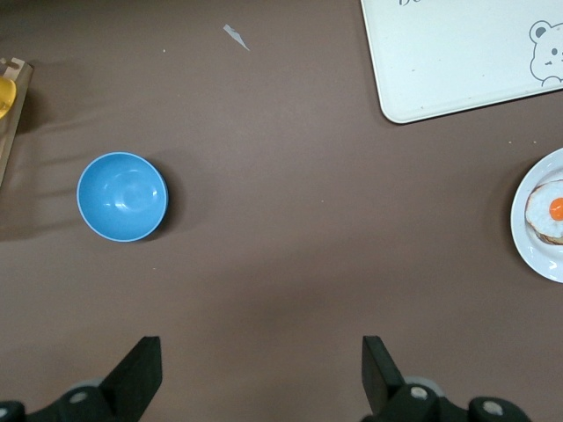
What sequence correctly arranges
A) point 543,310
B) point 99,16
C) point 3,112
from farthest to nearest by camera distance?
point 543,310 → point 99,16 → point 3,112

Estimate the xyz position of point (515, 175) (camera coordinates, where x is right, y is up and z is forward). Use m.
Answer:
(0.377, 0.065, 0.553)

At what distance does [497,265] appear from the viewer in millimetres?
567

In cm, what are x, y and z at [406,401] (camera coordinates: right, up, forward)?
(3.6, -5.5, 10.0)

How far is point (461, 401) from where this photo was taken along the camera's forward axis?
58.9 cm

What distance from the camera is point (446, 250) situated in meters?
0.56

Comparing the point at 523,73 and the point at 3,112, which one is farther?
the point at 523,73

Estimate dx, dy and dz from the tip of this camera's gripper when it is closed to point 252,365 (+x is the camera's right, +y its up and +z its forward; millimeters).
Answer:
(-45, -197, 421)

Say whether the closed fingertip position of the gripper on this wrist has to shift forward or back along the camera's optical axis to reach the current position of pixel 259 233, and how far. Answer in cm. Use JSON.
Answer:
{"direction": "forward", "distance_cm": 39.9}

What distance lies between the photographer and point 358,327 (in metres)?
0.58

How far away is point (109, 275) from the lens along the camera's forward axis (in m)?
0.57

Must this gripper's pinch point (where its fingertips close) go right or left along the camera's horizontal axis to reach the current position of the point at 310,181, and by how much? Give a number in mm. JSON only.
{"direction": "right", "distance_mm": 52}

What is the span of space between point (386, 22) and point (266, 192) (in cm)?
32.8

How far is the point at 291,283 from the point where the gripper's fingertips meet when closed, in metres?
0.41

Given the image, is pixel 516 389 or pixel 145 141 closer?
pixel 145 141

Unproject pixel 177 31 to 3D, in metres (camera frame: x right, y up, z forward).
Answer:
(-0.168, 0.289, 0.532)

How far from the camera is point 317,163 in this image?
0.55 meters

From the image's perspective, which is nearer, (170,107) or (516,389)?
(170,107)

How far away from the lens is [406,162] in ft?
1.81

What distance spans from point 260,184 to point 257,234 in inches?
3.25

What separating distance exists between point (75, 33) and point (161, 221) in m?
0.33

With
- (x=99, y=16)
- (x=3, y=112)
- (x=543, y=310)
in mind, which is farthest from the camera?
(x=543, y=310)

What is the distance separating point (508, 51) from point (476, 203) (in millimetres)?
244

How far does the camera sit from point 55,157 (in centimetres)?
55.2

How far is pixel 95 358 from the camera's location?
1.922 feet

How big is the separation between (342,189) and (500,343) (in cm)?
38.1

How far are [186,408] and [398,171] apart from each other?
546mm
